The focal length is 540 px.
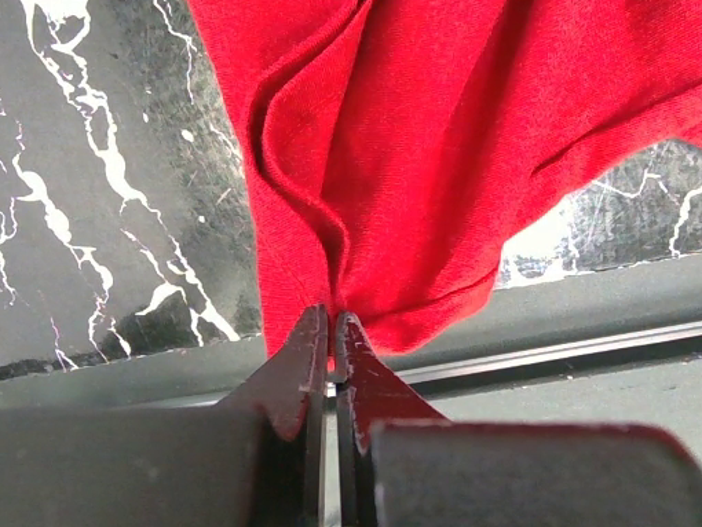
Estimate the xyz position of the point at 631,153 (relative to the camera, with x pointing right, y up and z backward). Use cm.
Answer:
(8.6, 3.4, -16.4)

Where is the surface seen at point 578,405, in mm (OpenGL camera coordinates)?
(90, -56, -213)

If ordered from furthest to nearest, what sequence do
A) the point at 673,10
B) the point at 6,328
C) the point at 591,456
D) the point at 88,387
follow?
the point at 88,387, the point at 6,328, the point at 673,10, the point at 591,456

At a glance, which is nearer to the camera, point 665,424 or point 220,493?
point 220,493

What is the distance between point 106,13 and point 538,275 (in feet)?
0.550

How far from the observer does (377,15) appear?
0.504ft

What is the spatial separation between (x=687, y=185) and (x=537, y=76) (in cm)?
6.4

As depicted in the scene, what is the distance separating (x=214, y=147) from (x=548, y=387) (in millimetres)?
155

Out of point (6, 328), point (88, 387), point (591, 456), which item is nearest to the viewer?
point (591, 456)

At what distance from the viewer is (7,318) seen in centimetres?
22.2

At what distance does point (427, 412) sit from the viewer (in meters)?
0.082

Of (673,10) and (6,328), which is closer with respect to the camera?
(673,10)

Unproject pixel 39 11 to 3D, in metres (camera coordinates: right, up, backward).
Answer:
(-0.099, 0.080, -0.166)

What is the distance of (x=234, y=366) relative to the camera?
23.5 cm

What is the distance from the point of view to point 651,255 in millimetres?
185

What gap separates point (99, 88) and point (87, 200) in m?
0.042

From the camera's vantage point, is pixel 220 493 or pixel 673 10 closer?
pixel 220 493

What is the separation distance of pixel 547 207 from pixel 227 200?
10.8cm

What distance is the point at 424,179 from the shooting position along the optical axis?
17.0 cm

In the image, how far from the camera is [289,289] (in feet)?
0.572

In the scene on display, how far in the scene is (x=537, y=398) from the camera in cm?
21.4

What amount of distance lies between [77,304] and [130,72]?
0.323ft

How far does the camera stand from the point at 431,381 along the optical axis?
0.218m
